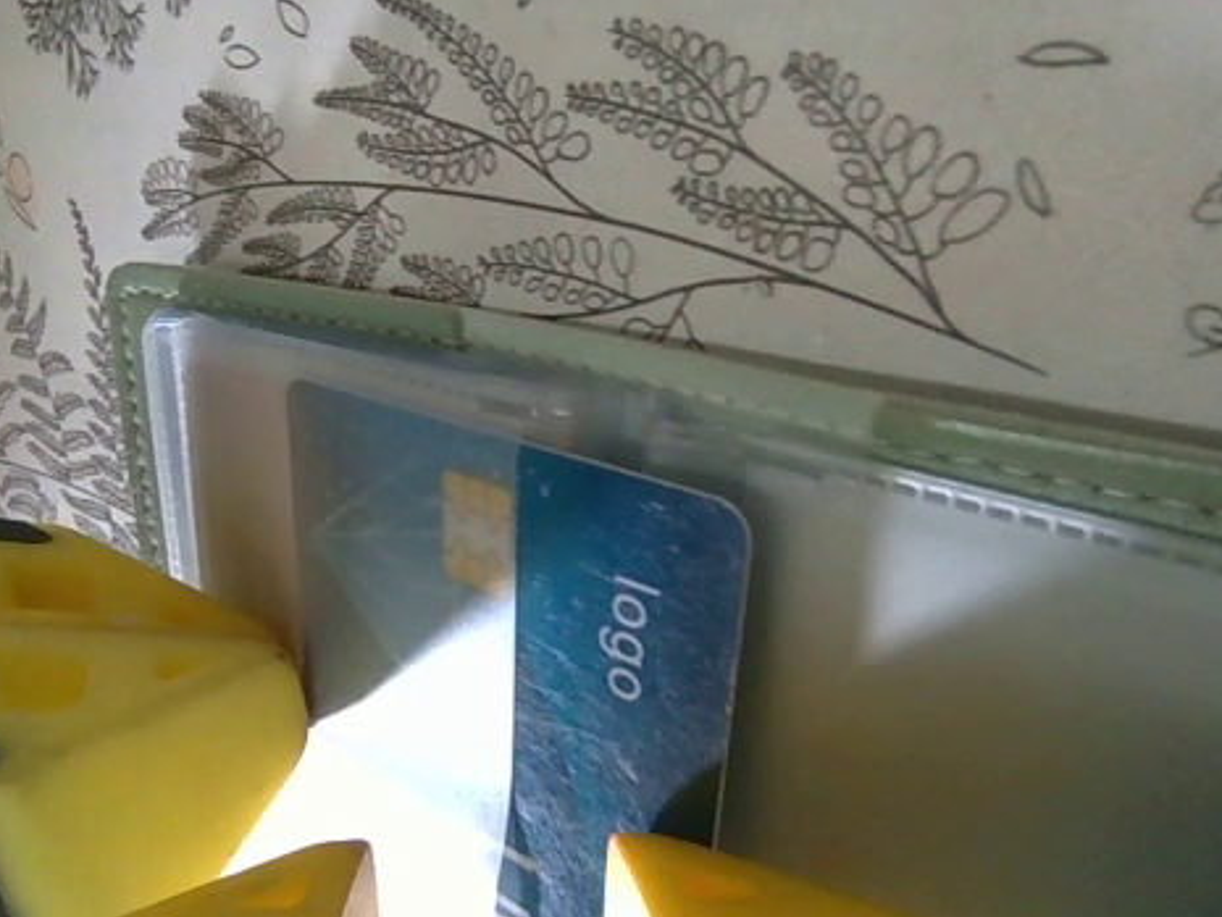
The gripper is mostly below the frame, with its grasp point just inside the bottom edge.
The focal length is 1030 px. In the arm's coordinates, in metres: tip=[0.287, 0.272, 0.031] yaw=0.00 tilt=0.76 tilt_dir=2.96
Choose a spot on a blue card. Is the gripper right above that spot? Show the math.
Blue card: pixel (434, 521)
Where the gripper would land: (589, 816)
Gap right in the image ≈ -0.021 m
Gap up in the image ≈ 0.026 m
Image right, in the arm's axes = (cos(yaw), sin(yaw)) = (cos(0.00), sin(0.00)) = (1.000, 0.000)
Image up, in the arm's axes = (-sin(yaw), cos(yaw)) = (0.000, 1.000)
Move = gap right × image right + gap up × image up = -0.021 × (1.000, 0.000) + 0.026 × (0.000, 1.000) = (-0.021, 0.026) m
Target = tip + move = (0.287, 0.272) + (-0.021, 0.026) = (0.266, 0.298) m
Length of the move = √((-0.021)² + 0.026²) = 0.033 m
Lined up (within 0.02 m)? 0.033 ≥ 0.02, so no
